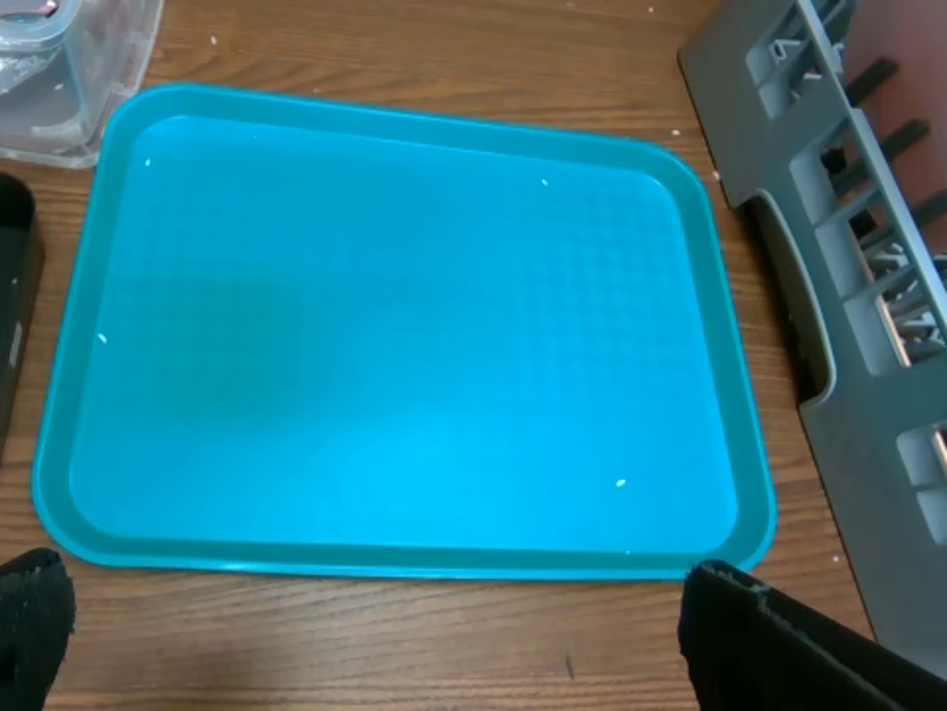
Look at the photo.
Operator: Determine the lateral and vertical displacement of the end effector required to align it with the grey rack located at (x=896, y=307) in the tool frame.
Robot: right by 297 millimeters and down by 62 millimeters
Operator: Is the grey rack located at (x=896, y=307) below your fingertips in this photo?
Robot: no
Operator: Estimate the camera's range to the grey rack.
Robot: 363 millimeters
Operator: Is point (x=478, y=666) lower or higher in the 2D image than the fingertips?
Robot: lower
